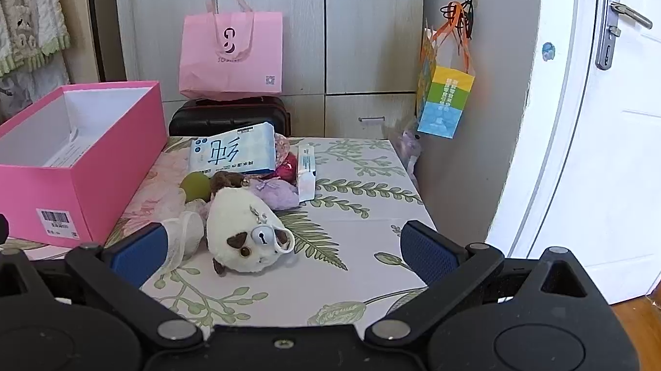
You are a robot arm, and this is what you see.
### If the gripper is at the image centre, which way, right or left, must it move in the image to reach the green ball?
Left.

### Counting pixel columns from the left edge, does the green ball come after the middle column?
No.

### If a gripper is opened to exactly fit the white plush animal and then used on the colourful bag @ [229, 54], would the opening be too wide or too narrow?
Too narrow.

